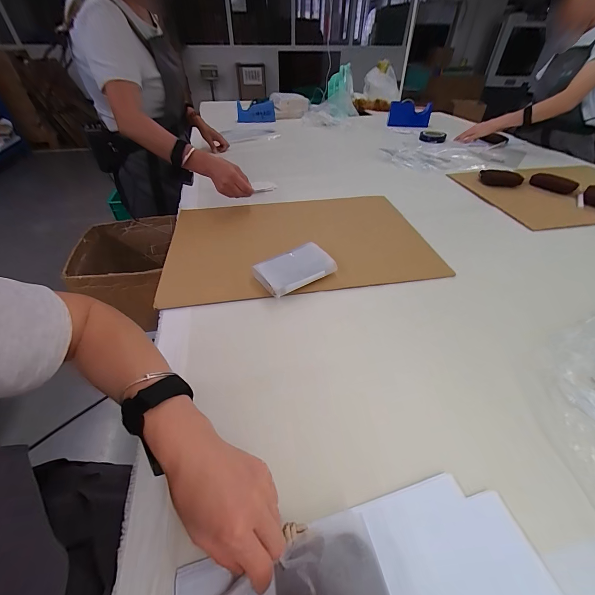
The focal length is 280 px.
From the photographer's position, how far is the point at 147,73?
0.713 metres

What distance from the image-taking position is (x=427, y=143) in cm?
117.1

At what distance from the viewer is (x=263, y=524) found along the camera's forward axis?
227 millimetres

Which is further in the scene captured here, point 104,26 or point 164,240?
point 164,240

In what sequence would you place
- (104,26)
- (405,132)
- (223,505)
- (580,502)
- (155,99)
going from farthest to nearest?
1. (405,132)
2. (155,99)
3. (104,26)
4. (580,502)
5. (223,505)

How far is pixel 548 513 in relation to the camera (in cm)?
28.9

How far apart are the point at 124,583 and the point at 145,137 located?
78.6 centimetres

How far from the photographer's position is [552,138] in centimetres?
112.3

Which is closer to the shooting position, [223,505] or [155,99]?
[223,505]

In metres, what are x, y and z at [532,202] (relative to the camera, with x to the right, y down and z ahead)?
(0.643, -0.259, 0.765)

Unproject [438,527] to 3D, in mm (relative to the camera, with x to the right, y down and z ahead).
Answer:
(137, 225, 273)

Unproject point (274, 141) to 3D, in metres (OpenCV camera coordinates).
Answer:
(-0.098, -0.660, 1.186)

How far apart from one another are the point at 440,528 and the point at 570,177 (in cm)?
103.1

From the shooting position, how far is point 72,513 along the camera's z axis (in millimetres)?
302

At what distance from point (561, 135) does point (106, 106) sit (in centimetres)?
160.7

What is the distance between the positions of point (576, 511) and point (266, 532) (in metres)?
0.317

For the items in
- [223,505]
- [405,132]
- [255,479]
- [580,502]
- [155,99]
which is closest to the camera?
[223,505]

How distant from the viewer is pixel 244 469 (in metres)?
0.247

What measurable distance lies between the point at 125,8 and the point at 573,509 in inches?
46.42

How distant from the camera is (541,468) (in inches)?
12.46

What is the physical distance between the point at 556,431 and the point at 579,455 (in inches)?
1.09

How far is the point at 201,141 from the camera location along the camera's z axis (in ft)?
3.414
